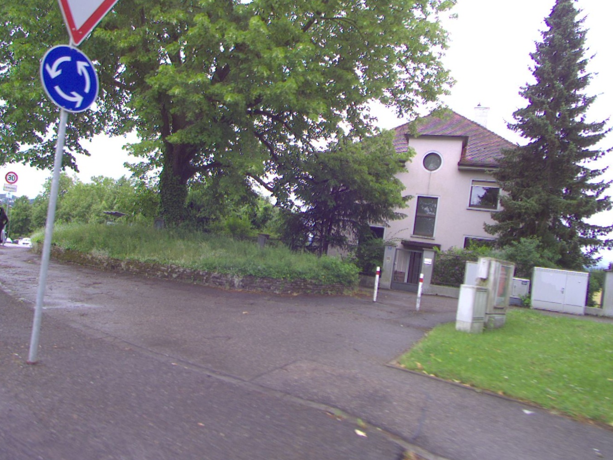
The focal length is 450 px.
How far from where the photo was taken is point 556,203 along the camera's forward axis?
19550 millimetres

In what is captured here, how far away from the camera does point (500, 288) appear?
987cm

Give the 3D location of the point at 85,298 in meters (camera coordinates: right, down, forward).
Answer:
(-4.35, 1.30, 8.57)

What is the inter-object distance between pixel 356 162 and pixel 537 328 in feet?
33.7

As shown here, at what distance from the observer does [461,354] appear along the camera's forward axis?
698cm

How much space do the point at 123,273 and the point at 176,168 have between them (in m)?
5.38

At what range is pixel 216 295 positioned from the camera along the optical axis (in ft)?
35.5

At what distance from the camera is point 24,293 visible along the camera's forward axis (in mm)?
8269

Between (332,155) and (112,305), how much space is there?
15450 millimetres

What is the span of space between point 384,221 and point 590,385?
1589cm

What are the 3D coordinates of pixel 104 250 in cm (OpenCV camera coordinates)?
(-620, 61, 1344)

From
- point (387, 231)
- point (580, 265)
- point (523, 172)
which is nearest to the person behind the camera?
point (580, 265)

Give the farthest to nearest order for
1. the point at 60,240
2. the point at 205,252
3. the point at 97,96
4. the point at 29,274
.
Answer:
the point at 60,240
the point at 205,252
the point at 29,274
the point at 97,96

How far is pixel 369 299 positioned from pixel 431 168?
15.0 metres

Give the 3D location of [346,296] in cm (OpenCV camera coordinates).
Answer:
(110, 181, 1266)

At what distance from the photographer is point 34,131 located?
1392 cm

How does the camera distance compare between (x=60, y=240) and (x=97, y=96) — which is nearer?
(x=97, y=96)

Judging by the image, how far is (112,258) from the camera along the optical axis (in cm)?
1305

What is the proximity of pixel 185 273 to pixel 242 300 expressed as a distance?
254cm

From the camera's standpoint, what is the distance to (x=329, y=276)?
501 inches

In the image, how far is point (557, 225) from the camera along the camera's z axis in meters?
19.8

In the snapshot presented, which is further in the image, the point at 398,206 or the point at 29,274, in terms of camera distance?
the point at 398,206

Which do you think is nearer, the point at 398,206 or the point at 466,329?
the point at 466,329
